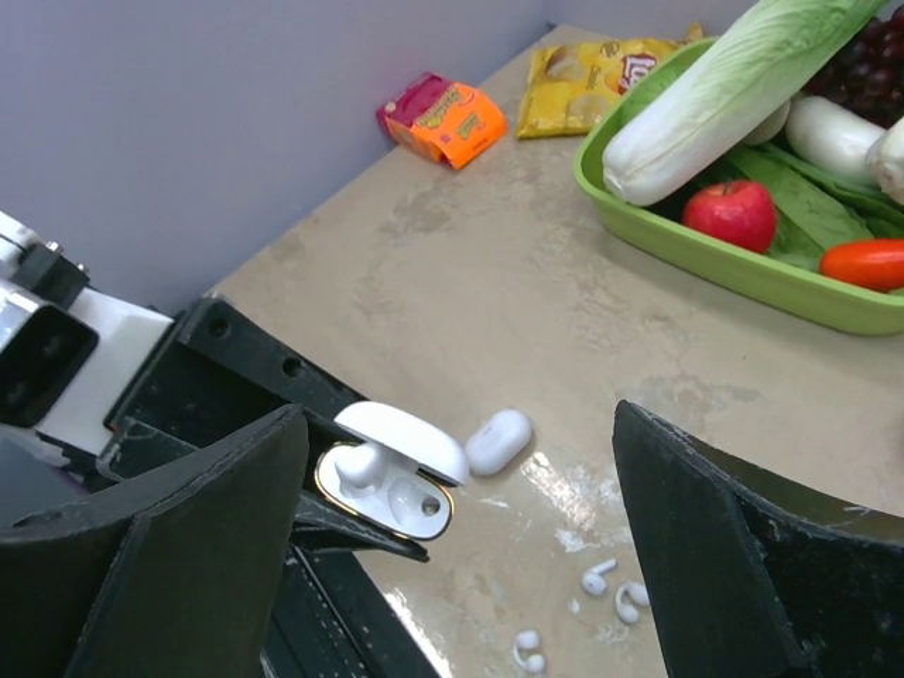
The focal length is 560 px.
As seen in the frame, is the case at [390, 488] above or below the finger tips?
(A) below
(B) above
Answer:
(A) below
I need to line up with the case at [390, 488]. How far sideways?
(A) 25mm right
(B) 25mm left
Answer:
(B) 25mm left
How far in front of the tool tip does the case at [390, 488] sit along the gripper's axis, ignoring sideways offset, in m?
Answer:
0.008m
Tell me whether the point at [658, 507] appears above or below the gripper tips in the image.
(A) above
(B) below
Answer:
(B) below
